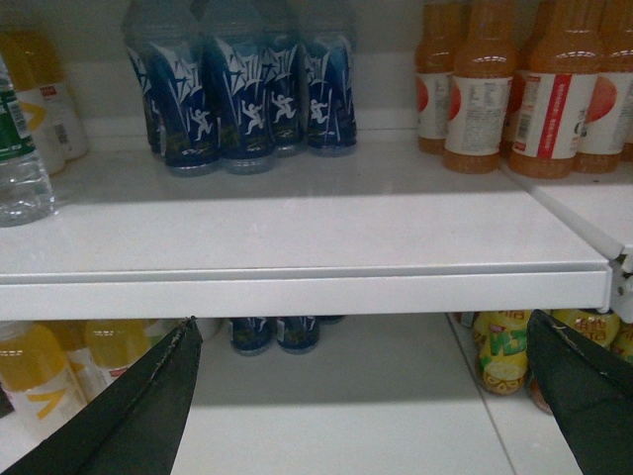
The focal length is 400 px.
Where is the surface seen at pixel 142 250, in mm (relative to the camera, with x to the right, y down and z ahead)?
(-151, 2, 329)

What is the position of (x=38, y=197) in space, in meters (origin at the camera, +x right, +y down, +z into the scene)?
(-0.276, -0.049, 0.379)

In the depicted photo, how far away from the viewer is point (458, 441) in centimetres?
49.2

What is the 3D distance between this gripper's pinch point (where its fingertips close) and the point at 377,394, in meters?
0.498

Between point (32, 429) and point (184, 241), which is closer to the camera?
point (184, 241)

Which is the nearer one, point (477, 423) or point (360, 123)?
point (477, 423)

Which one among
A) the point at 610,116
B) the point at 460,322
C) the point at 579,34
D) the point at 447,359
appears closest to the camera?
the point at 579,34

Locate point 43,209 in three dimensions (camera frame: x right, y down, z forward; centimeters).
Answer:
(-27.6, -3.8, 38.5)

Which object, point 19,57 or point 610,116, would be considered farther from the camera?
point 19,57

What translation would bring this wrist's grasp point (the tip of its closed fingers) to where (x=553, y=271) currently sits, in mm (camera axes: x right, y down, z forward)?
(161, -5, 193)

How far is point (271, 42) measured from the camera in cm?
45.8

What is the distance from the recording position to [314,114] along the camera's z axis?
19.94 inches

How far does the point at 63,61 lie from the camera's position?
1.752 feet

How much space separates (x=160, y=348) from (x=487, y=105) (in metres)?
0.428

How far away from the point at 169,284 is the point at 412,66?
0.432 m

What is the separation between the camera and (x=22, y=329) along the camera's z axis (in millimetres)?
436

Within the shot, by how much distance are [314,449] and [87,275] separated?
1.124 ft

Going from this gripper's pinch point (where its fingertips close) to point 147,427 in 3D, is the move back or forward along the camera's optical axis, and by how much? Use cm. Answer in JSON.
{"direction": "back", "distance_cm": 2.6}

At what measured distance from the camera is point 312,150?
1.754 ft

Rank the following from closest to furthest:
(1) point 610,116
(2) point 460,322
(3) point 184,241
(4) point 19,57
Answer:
(3) point 184,241 → (1) point 610,116 → (4) point 19,57 → (2) point 460,322

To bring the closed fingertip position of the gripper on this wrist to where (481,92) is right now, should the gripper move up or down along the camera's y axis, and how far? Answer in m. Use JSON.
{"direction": "up", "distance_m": 0.185}

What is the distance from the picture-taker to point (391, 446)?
0.490m

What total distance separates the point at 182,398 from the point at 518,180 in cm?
43.4

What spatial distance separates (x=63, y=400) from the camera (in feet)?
1.574

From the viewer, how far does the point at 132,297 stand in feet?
0.976

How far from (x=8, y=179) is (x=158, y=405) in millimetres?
386

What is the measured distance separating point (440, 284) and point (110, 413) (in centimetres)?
25.6
